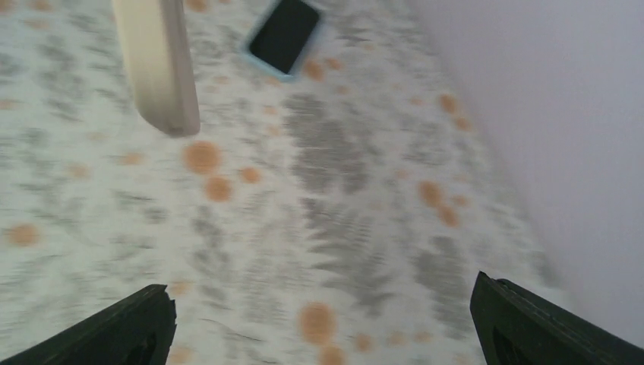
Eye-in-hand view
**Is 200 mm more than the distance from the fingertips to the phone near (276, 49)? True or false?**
False

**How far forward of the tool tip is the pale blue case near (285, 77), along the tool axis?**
374 mm more.

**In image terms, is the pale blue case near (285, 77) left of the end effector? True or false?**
True

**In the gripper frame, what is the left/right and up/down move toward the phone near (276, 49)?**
You'd move 76 mm left and 50 mm up.

